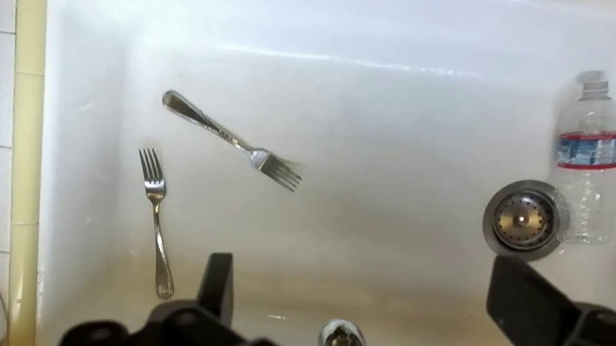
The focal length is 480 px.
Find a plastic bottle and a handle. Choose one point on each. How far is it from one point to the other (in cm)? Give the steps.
Plastic bottle: at (591, 125), depth ≈ 57.2 cm
Handle: at (164, 283), depth ≈ 67.9 cm
Difference across the image ≈ 56.9 cm
Depth difference = 67.9 − 57.2 = 10.7 cm
Straight-line distance = √(difference across the image² + depth difference²) = √(56.9² + 10.7²) = 57.9 cm
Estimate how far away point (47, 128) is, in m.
0.495
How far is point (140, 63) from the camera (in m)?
0.624
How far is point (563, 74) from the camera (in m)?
0.583
